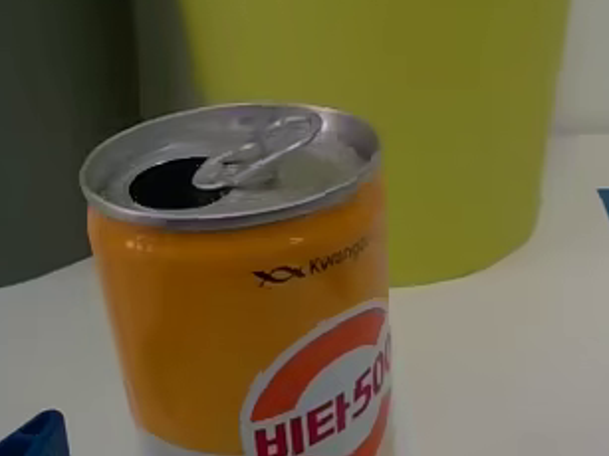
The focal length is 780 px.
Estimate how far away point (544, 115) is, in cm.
35.1
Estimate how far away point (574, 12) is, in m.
0.470
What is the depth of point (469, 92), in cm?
30.6
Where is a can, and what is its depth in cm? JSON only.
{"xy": [246, 292], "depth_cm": 11.7}
